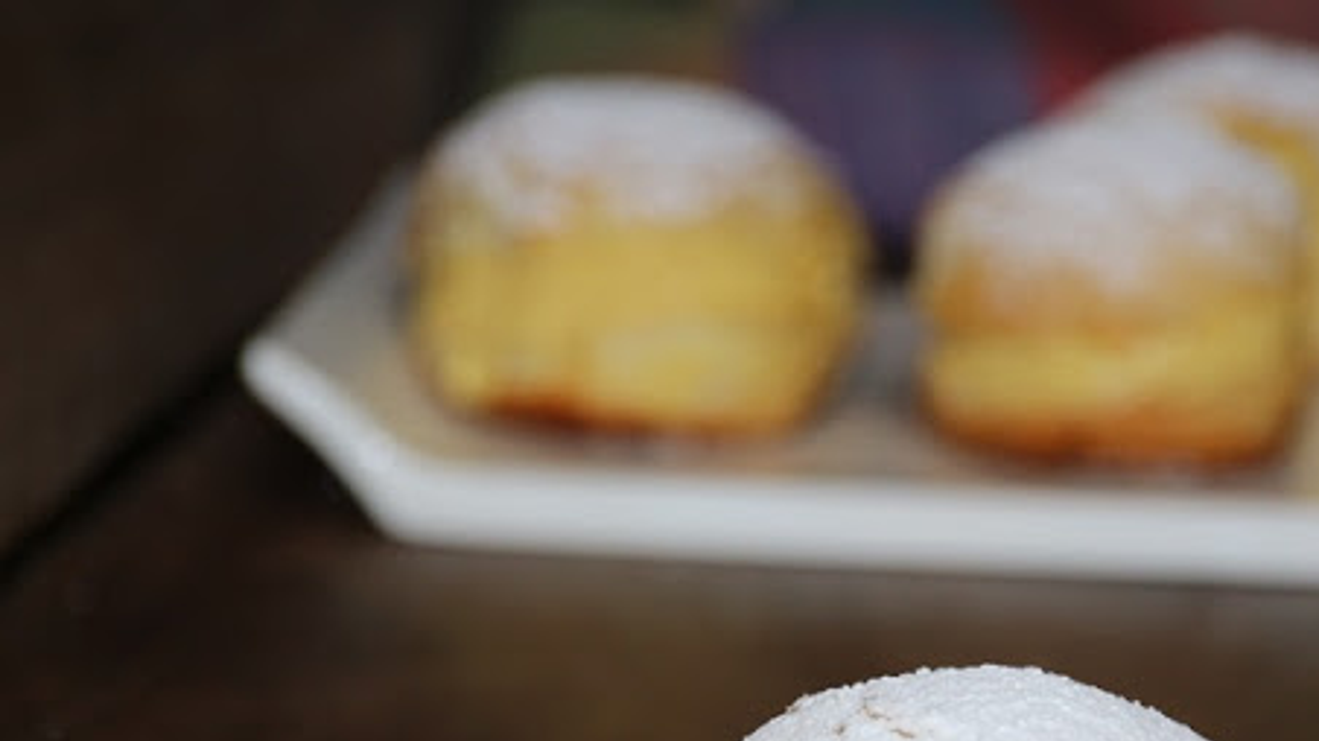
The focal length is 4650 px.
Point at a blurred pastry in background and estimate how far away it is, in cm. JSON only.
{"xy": [631, 258], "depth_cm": 84.2}
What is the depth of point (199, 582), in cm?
76.9
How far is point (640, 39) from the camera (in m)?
1.135
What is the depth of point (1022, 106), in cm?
114.5
